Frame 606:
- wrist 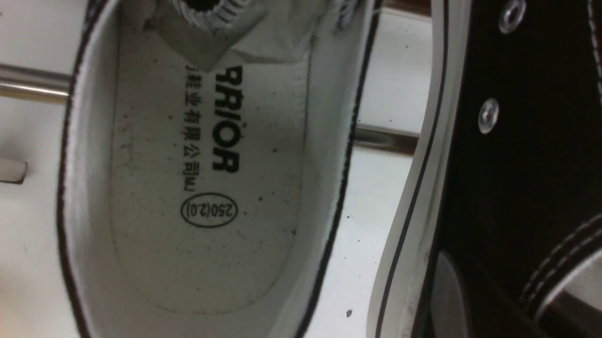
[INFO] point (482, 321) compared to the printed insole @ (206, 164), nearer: Point (482, 321).
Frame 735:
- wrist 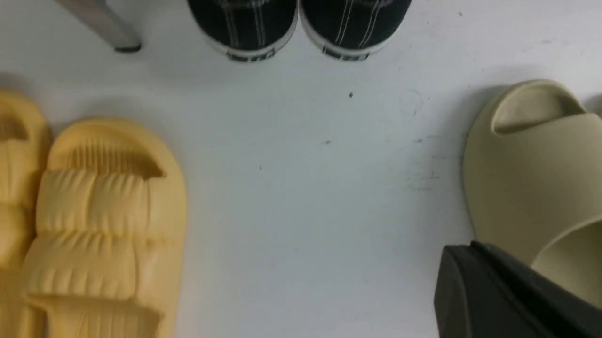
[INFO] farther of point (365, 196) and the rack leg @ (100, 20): Point (365, 196).
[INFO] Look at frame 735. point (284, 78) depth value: 36.3 centimeters.
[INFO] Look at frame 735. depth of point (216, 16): 22.1 centimeters.
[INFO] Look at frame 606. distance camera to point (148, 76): 13.0 centimeters.
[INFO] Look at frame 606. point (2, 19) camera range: 21.8 centimeters.
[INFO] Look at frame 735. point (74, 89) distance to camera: 35.4 centimeters.
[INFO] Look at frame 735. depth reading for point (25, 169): 32.0 centimeters.
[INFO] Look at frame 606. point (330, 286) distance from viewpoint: 23.6 centimeters.
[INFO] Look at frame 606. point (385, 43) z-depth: 25.0 centimeters.
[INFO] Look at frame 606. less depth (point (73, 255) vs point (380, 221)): Point (73, 255).
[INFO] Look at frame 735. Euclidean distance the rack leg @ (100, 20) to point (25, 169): 12.7 centimeters.
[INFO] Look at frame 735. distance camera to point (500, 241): 32.6 centimeters.
